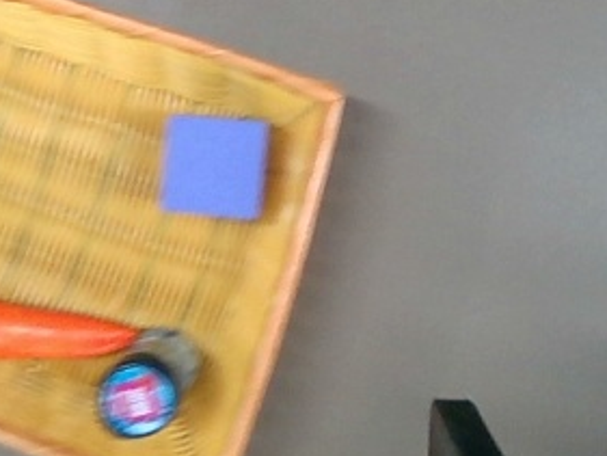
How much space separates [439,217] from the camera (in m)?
0.580

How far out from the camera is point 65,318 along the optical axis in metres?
0.569

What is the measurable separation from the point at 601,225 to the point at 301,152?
0.212 m

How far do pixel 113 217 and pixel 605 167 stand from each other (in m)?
0.336

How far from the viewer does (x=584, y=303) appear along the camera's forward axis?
0.587 m

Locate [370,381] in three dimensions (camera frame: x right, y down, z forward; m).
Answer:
(0.044, 0.103, 0.593)

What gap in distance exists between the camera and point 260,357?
522 mm

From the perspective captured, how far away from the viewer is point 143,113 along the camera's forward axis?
57.1 cm

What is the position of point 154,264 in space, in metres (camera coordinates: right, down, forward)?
(-0.104, 0.025, 0.581)

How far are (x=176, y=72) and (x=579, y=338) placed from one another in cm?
32.4

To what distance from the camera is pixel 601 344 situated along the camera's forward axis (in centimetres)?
59.0

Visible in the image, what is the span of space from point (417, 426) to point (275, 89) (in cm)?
25.2

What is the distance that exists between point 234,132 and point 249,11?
0.107 metres

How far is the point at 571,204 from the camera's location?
0.580 metres

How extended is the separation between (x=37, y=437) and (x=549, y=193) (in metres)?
0.372

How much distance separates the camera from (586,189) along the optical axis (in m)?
0.578

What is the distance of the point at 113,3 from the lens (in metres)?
0.564

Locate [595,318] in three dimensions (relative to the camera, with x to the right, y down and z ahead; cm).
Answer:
(19.4, 5.9, 58.8)
